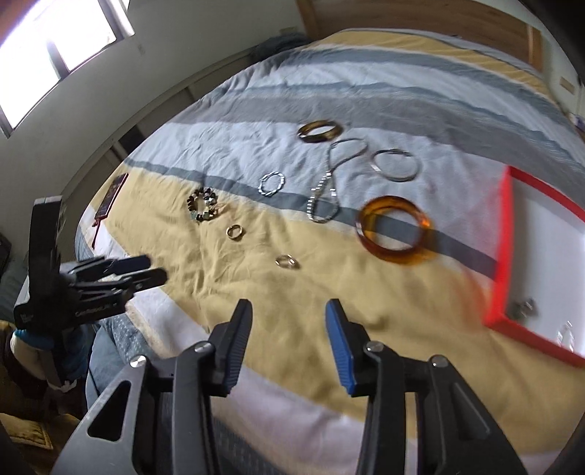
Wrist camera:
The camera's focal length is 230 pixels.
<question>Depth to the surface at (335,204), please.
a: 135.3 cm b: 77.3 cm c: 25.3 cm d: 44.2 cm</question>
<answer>c</answer>
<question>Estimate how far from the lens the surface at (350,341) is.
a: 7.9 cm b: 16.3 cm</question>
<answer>a</answer>
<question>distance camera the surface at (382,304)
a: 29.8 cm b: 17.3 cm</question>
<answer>b</answer>
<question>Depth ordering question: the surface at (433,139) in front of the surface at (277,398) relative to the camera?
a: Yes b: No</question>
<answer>b</answer>
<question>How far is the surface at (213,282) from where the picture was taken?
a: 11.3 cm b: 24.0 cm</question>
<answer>b</answer>
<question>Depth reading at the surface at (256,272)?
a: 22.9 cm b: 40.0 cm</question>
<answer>a</answer>
